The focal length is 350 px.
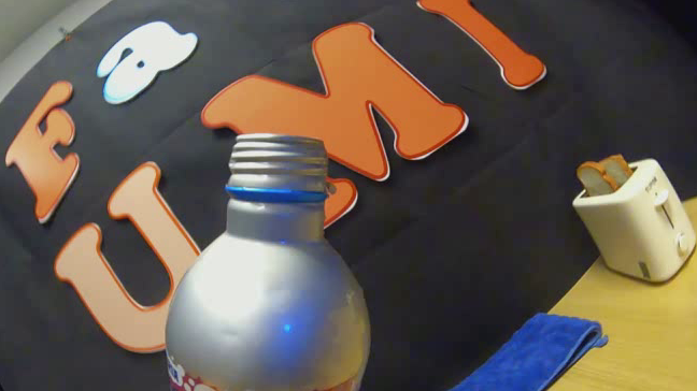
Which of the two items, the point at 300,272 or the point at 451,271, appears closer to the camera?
the point at 300,272

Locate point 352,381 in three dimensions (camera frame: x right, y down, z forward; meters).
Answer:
(0.004, 0.060, 0.086)

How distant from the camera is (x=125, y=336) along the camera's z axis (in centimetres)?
42.1

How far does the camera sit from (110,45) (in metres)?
0.580

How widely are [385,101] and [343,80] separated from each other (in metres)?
0.080

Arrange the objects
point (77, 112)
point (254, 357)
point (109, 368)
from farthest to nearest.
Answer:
point (77, 112) > point (109, 368) > point (254, 357)

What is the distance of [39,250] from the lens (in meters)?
0.452

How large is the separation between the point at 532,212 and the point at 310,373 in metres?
0.568

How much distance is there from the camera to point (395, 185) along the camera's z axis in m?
0.528

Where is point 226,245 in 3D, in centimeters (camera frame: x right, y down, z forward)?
(-3.2, 1.5, 8.6)

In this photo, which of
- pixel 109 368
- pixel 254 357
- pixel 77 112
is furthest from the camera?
pixel 77 112

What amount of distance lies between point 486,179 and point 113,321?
0.681 meters

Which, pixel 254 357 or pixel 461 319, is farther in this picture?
pixel 461 319

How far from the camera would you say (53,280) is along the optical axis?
0.440m

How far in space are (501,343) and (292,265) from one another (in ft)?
1.827

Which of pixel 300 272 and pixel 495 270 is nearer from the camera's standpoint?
pixel 300 272

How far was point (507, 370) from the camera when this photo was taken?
0.403m

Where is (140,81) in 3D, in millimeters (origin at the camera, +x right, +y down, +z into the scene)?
(-370, -277, 547)

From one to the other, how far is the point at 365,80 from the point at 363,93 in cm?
3.4

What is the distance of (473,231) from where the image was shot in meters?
0.538

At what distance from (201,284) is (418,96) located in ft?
1.830

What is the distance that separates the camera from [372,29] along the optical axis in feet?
1.940

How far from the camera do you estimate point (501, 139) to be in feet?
1.825
